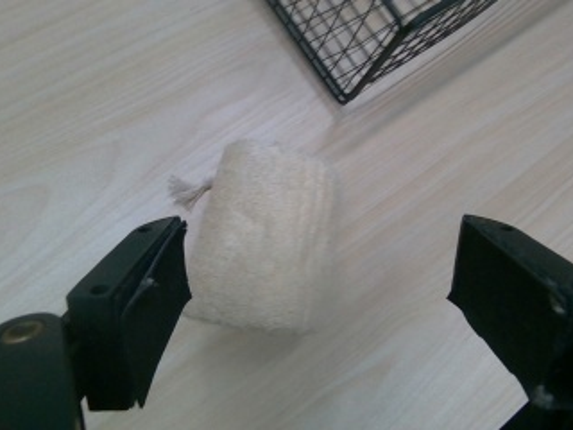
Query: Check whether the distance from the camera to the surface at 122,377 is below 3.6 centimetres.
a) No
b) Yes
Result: a
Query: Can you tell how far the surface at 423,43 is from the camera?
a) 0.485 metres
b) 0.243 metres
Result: b
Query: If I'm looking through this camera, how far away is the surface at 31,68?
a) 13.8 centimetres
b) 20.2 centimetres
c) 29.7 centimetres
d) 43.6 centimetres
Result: b
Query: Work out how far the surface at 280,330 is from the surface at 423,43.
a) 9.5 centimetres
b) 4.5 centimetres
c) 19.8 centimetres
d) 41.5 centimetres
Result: c
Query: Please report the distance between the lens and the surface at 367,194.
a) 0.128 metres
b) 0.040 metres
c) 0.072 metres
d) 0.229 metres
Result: d
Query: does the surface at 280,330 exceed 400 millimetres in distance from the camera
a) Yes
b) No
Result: b
